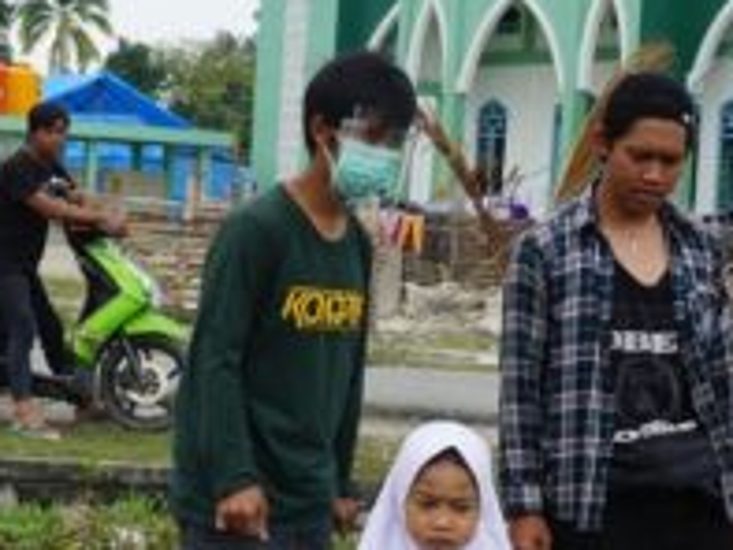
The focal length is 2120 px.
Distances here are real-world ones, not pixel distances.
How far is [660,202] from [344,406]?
0.83 metres

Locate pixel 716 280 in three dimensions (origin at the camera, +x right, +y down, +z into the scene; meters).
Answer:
(0.79, 0.02, 4.91)

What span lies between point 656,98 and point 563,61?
32843 mm

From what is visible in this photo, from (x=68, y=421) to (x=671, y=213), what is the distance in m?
7.15

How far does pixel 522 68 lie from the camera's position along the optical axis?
40.0 meters

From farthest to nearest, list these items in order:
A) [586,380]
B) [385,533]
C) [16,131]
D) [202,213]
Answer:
1. [16,131]
2. [202,213]
3. [586,380]
4. [385,533]

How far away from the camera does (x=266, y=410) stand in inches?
182

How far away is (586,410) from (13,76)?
37.8 m

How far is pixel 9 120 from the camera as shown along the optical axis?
40541mm

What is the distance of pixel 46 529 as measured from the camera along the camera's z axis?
6887mm

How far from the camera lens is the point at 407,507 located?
3.90 meters

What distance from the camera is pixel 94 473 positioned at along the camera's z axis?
8436mm

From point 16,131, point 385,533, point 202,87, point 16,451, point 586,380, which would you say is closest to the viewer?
point 385,533

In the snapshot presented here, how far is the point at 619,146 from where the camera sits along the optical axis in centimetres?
475

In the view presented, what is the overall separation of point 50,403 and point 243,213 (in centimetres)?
765

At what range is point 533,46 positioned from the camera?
39599mm

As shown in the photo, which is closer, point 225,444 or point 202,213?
point 225,444

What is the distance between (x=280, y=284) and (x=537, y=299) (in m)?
0.60

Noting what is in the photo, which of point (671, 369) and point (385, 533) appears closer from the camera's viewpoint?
point (385, 533)

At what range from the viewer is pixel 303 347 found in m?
4.64

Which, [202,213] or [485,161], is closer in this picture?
[202,213]

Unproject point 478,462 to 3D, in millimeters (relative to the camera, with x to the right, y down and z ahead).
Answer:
(202, 341, 3859)

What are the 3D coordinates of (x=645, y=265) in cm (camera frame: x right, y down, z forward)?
(62, -2, 480)
